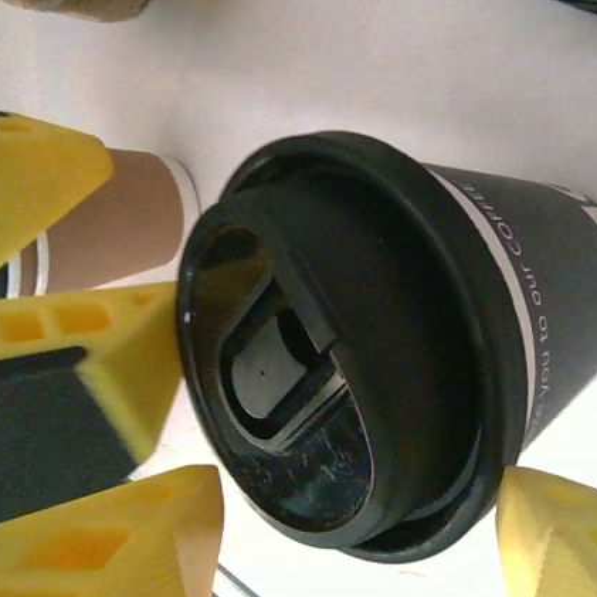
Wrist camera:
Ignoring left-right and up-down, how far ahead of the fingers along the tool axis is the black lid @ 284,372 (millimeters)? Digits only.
17
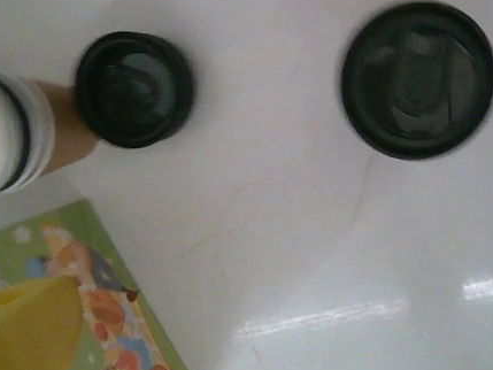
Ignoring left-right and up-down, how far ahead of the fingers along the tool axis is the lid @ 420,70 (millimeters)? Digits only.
157
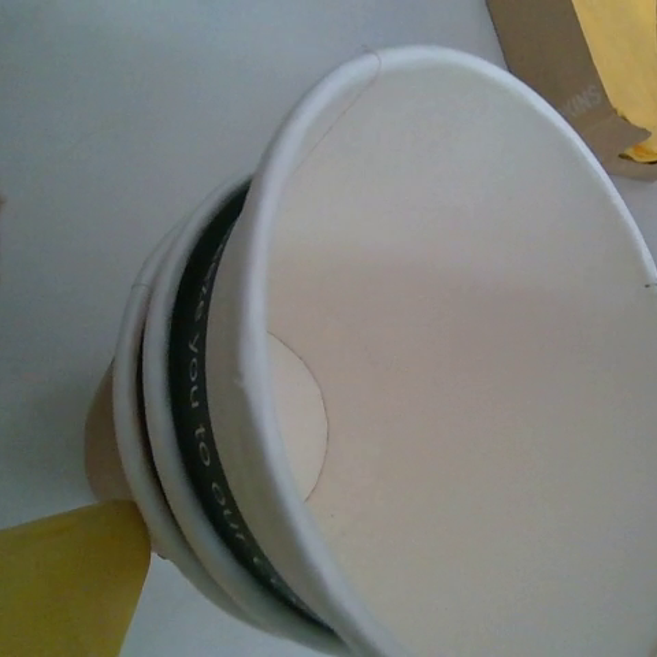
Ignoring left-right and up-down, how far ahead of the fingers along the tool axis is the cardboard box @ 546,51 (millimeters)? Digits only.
330
